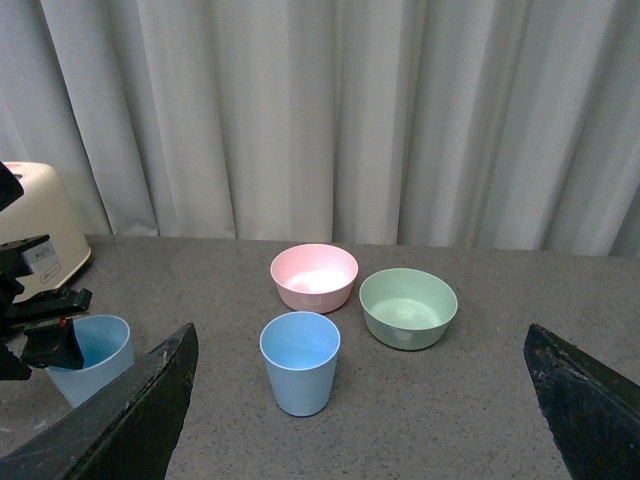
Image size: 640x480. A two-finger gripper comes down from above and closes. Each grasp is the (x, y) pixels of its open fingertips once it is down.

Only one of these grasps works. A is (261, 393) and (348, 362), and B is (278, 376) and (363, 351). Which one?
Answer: A

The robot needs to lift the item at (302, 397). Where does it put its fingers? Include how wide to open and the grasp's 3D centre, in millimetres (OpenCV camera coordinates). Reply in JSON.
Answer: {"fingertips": [[258, 387], [350, 371]], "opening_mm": 87, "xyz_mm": [-14, 126, 372]}

